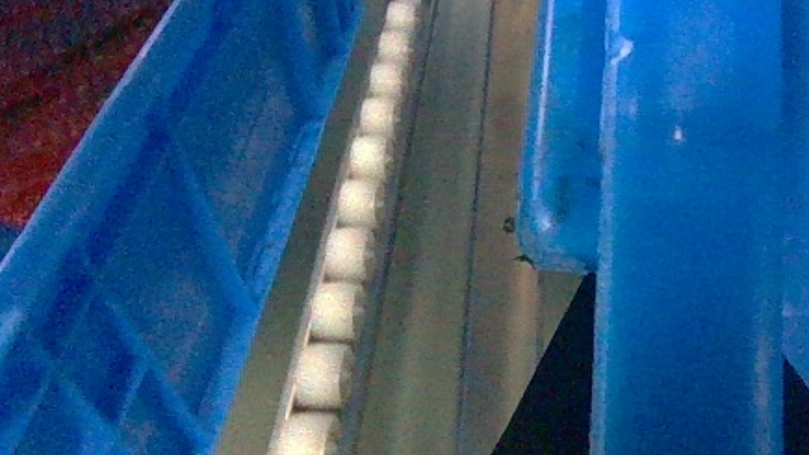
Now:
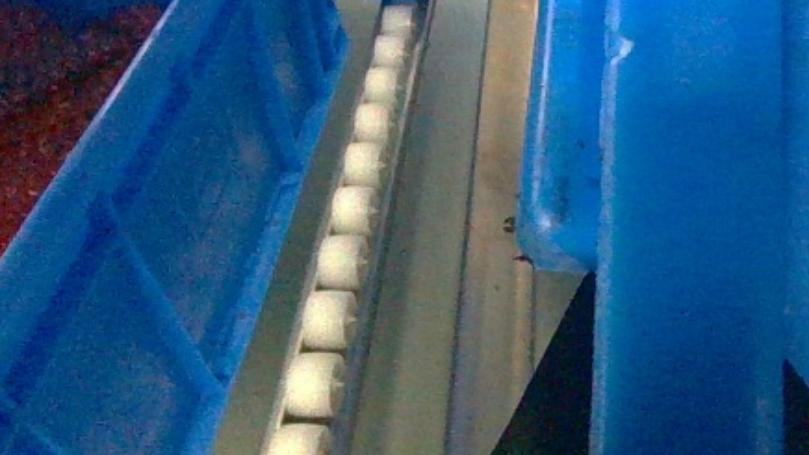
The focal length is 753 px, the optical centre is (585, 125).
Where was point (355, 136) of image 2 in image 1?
[370, 92]
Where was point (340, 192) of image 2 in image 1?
[357, 141]
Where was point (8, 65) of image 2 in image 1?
[44, 23]
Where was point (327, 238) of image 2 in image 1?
[346, 182]
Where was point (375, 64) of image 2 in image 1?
[387, 28]
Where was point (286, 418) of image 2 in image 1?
[312, 339]
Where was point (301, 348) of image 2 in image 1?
[324, 278]
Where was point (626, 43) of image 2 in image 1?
moved
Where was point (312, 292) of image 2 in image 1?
[333, 229]
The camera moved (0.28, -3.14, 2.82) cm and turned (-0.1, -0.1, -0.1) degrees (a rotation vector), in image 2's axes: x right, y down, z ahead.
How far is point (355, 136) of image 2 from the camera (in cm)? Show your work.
Same point in image 1: (370, 92)
Lens distortion: small
Corrected for the turn = (370, 92) rotated by (0.1, 0.1, 0.1) degrees = (371, 90)
Parallax in y = 90 - 136 = -46 px
Pixels from centre = 90 - 125 = -35 px
Depth = (focal length · move down - pixels from centre · move ahead) / parallax = (753 · (-3.14) - (-35) · 2.82) / (-46) = (-2364.42 - (-98.7)) / (-46) = -2265.72 / (-46) = 49.3 cm
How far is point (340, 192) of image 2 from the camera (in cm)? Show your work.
Same point in image 1: (357, 141)
Lens distortion: small
Corrected for the turn = (357, 141) rotated by (0.1, 0.1, 0.1) degrees = (358, 139)
Parallax in y = 139 - 192 = -53 px
Pixels from centre = 139 - 125 = 14 px
Depth = (focal length · move down - pixels from centre · move ahead) / parallax = (753 · (-3.14) - 14 · 2.82) / (-53) = (-2364.42 - 39.48) / (-53) = -2403.9 / (-53) = 45.4 cm
